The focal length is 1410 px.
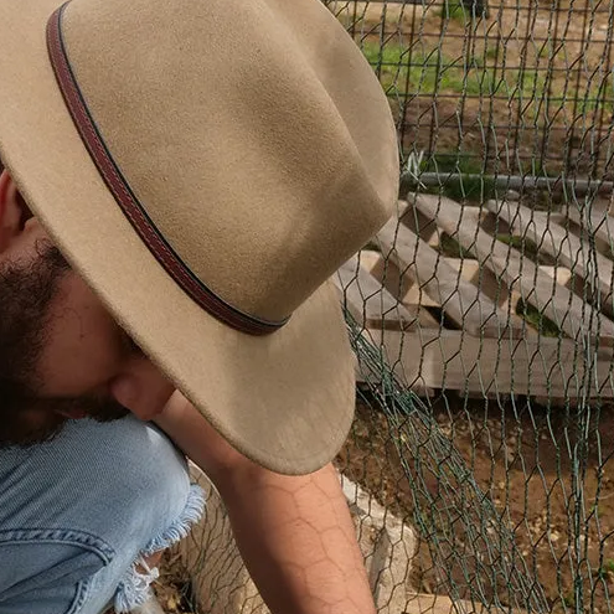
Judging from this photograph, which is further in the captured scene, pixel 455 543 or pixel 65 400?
pixel 455 543

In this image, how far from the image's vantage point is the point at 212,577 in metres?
2.63

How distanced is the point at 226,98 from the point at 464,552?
150cm

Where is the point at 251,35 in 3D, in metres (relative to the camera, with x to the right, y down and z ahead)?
(-0.05, -0.24, 1.24)

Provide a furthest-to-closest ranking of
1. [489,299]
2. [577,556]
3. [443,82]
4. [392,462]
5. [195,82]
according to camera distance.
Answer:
[443,82] > [489,299] > [392,462] > [577,556] > [195,82]

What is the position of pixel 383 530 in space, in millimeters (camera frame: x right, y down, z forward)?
(132, 383, 2448)

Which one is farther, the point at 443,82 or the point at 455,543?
the point at 443,82

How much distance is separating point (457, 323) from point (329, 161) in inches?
98.2

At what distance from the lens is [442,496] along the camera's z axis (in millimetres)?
2451

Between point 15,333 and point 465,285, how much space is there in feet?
8.93

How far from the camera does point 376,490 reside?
3.23 m

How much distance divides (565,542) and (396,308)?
72cm

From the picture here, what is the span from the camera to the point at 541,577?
9.70 feet

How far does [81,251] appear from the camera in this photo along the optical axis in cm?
115

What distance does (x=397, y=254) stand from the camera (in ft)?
13.6

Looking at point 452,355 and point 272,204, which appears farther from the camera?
point 452,355

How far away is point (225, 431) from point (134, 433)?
67 centimetres

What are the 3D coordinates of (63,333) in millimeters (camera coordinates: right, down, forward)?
(-231, 25, 1333)

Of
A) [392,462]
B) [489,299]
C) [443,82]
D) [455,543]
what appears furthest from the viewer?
[443,82]

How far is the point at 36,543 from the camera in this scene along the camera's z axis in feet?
5.95

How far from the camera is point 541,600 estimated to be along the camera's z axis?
2.08 metres

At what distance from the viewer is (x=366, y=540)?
2.50 m

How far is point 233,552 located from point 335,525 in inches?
30.4
